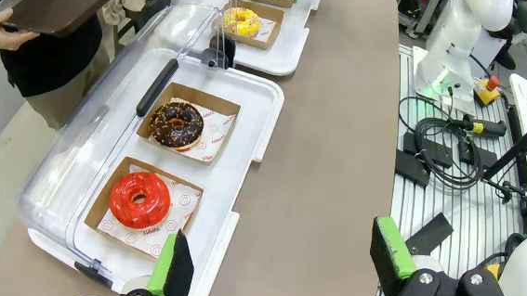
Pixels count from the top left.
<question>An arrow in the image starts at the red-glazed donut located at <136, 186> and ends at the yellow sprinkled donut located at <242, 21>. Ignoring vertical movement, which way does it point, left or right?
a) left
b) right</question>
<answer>b) right</answer>
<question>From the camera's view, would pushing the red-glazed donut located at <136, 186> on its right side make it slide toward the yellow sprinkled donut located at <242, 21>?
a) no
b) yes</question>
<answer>a) no</answer>
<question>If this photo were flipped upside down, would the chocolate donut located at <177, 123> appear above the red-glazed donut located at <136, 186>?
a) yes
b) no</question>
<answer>b) no</answer>
